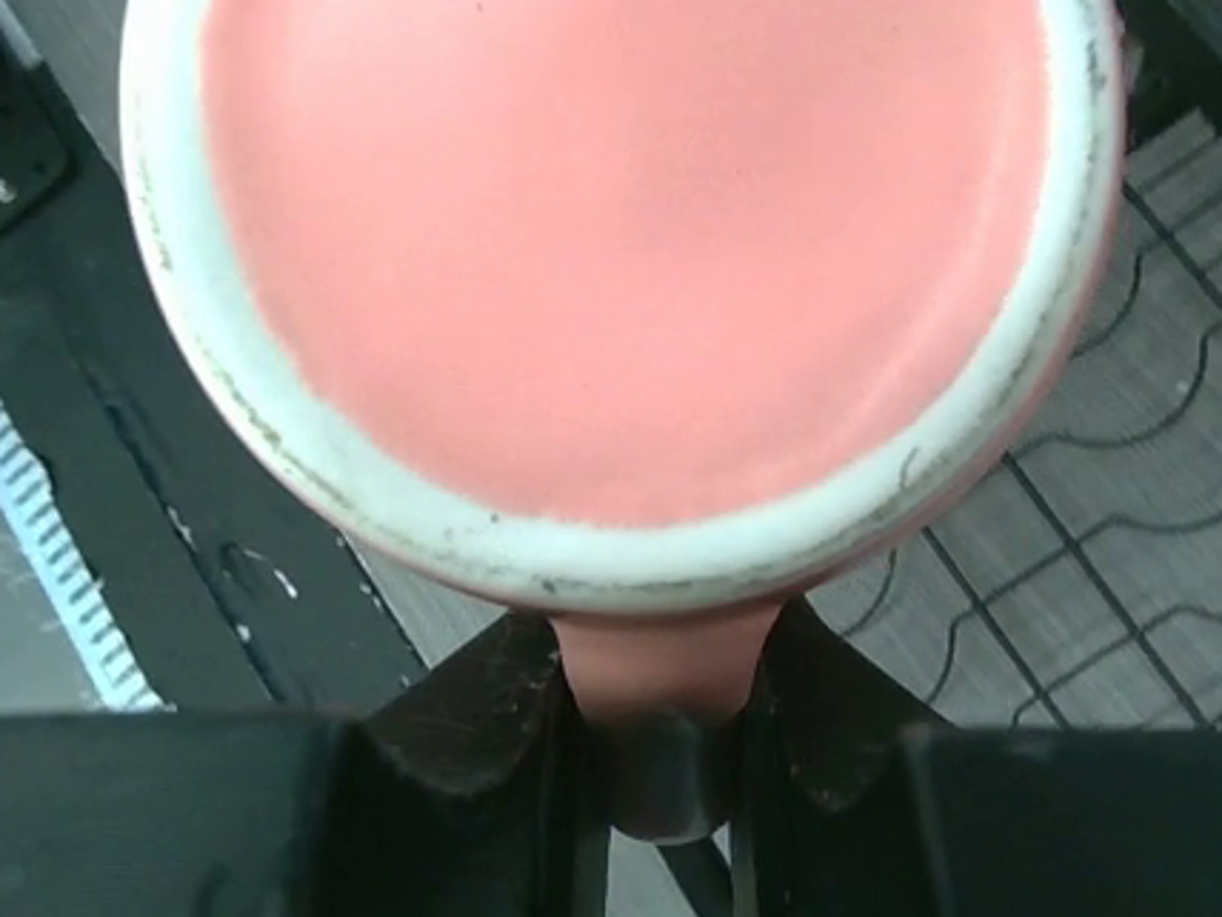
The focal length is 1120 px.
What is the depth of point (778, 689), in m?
0.091
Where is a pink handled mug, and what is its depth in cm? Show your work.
Pixel: (623, 112)
Endpoints: (138, 231), (1106, 231)
Size in pixels = 1106 − 138 = 968 px
Real size ≈ 6.2 cm
Depth = focal length × real size ÷ size in pixels = 1120 × 6.2 ÷ 968 = 7.2 cm
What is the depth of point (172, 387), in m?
0.492
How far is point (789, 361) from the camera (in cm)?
7.1
